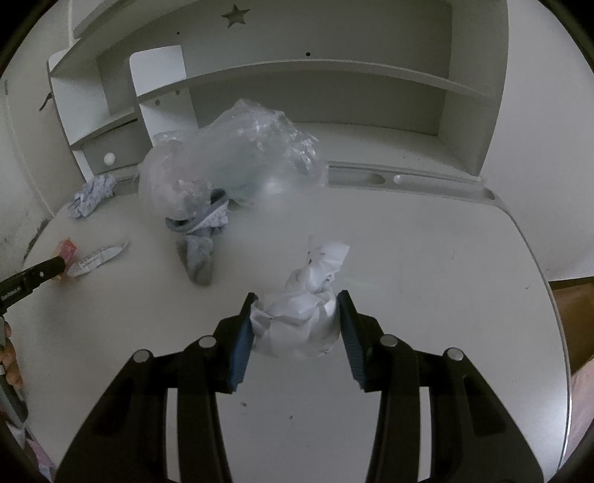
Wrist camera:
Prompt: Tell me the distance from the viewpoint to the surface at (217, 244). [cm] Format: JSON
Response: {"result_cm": 19.0}

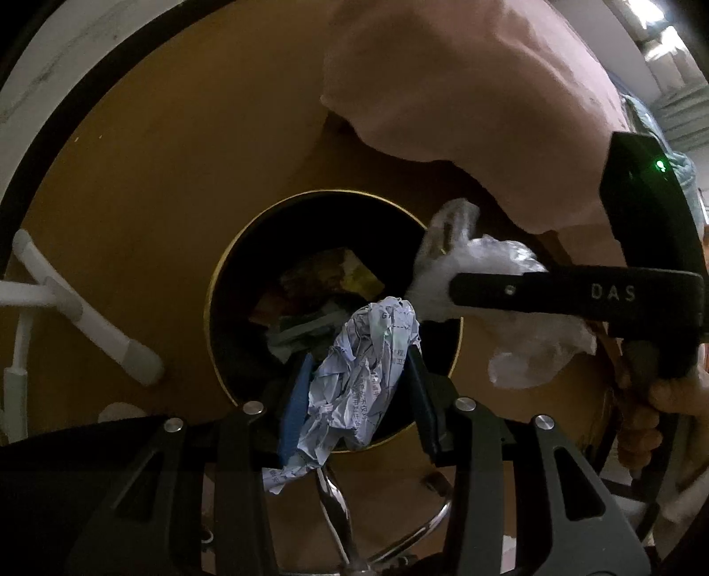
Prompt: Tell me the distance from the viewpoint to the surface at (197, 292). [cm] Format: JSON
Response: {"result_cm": 36.8}

